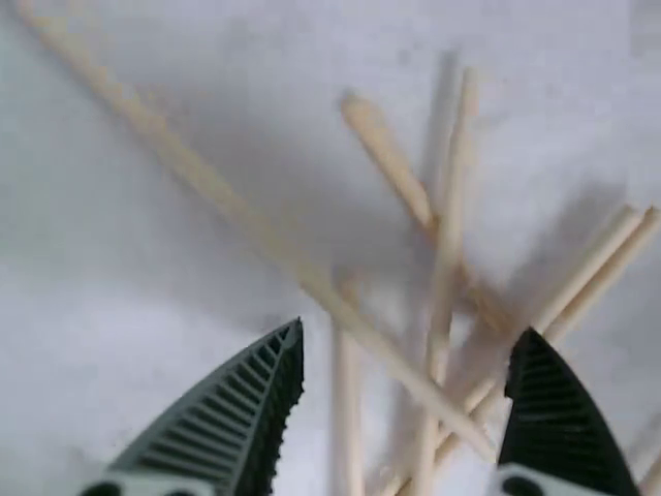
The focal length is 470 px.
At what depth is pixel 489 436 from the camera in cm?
14.2

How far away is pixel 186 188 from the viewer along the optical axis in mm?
117

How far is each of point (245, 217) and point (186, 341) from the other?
0.134ft

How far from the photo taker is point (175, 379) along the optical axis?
0.136 meters

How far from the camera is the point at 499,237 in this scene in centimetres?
12.2

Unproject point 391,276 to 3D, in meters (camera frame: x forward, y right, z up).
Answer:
(0.125, 0.016, -0.008)

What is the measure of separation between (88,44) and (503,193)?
0.105m

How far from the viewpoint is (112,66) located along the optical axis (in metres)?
0.108

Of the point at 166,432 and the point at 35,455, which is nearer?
the point at 166,432

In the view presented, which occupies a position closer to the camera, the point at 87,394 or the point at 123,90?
the point at 123,90

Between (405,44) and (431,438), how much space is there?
0.111 m

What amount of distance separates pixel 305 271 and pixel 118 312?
0.053m

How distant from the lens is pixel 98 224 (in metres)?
0.121

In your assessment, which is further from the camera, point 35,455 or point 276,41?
point 35,455

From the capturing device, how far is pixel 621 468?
0.247 feet

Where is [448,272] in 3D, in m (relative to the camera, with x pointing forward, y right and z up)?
(0.124, 0.031, -0.006)

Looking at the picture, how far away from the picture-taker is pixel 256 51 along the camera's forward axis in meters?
0.107

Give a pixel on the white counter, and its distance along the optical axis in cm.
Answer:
(115, 300), 12.8 cm
